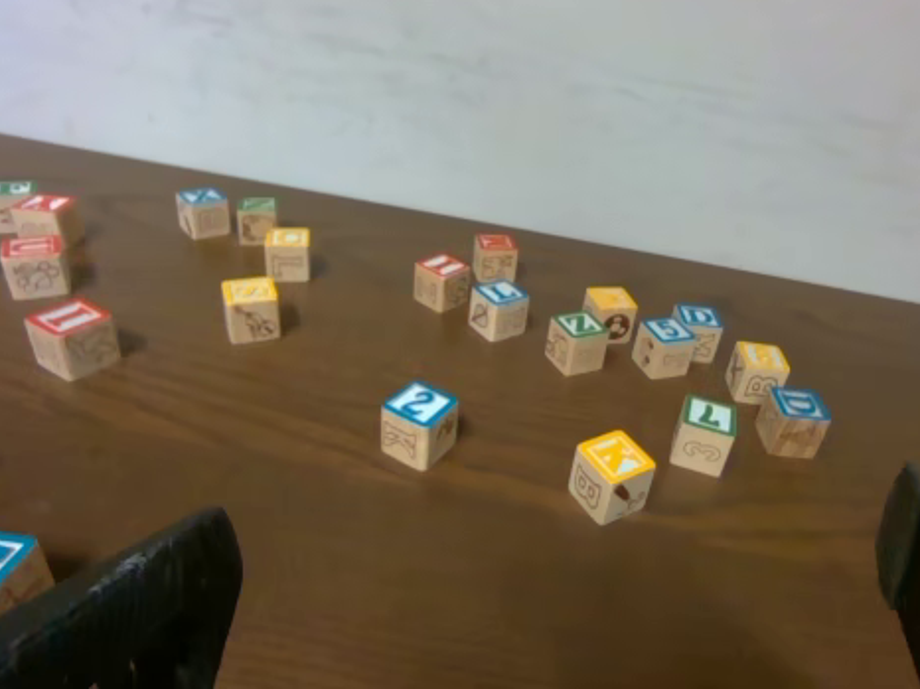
1. I want to know the distance between the gripper fingertips and the yellow-topped cube at (759, 370).
a) 7.6 cm b) 35.3 cm c) 76.2 cm d) 16.4 cm
b
2. Please find the distance between the block at (421, 411) and the gripper's fingertips.
a) 24.3 cm b) 34.1 cm
a
